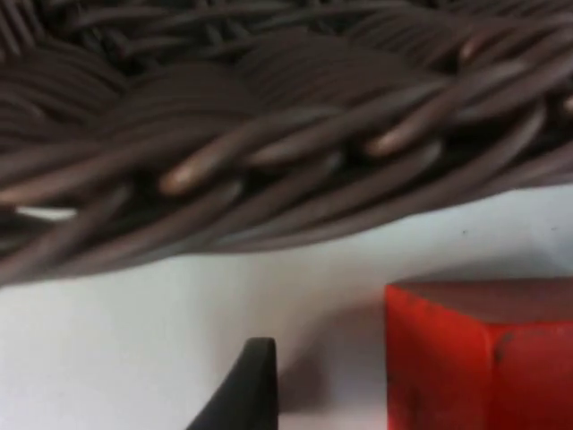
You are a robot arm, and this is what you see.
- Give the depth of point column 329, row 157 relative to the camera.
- Around 6.3 cm.
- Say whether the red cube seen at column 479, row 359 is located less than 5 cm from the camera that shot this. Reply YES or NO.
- NO.
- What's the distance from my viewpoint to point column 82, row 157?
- Around 6.0 cm.
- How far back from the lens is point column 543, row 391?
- Around 8.1 cm.
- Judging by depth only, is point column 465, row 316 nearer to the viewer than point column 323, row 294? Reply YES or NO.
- YES.
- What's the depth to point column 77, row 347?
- Around 12.0 cm.
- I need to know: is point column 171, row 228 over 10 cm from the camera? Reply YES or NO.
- NO.
